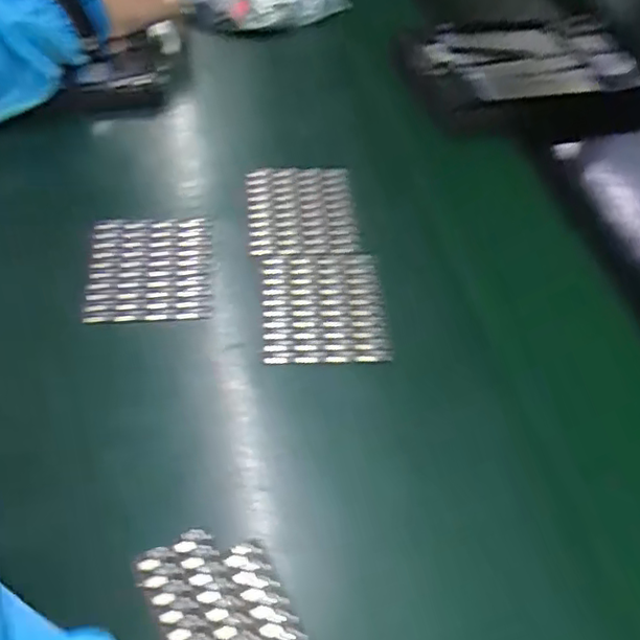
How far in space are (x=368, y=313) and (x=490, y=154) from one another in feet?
1.274

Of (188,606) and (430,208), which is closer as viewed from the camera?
(188,606)

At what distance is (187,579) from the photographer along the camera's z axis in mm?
323

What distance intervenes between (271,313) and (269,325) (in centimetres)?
1.2

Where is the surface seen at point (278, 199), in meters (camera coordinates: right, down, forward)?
(-0.034, -0.100, 0.553)

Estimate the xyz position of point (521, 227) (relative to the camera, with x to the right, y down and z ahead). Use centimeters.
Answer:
(25.9, -11.7, 82.5)

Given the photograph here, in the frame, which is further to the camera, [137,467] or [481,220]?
[481,220]

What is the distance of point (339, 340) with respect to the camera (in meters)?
0.431

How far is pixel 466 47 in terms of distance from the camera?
712 mm

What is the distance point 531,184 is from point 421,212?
5.63 inches

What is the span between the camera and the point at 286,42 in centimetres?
79.0

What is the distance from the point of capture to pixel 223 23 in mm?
743

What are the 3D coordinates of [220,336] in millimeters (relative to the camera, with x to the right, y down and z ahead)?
(-66, 12, 430)

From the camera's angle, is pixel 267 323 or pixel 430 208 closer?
pixel 267 323

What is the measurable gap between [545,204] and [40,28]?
0.563 metres

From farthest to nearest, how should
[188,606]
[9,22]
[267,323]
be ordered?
1. [9,22]
2. [267,323]
3. [188,606]

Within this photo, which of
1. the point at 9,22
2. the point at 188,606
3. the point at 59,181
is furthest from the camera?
the point at 59,181

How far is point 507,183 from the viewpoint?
0.780 metres

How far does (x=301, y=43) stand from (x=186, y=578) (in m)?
0.668

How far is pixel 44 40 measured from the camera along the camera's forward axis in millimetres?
574

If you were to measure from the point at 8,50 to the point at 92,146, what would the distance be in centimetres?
9.7

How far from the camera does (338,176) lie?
557mm

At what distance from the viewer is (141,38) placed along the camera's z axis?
26.31 inches
